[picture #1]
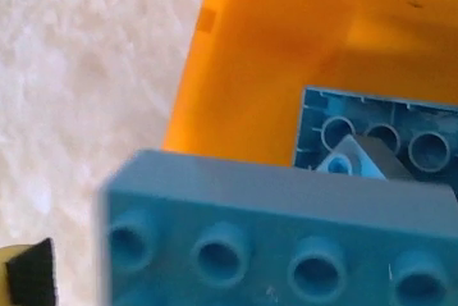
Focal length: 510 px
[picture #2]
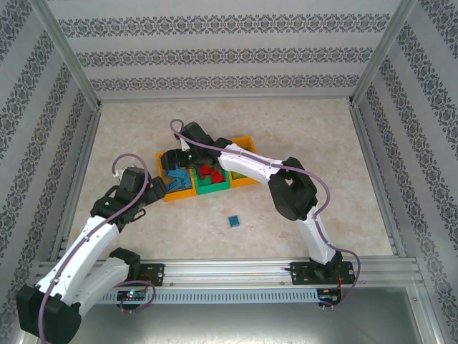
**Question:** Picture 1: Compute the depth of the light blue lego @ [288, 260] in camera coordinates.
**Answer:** roughly 3.3 in

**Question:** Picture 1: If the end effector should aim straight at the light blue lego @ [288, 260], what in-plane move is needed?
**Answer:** 0.2 in right, 0.4 in up

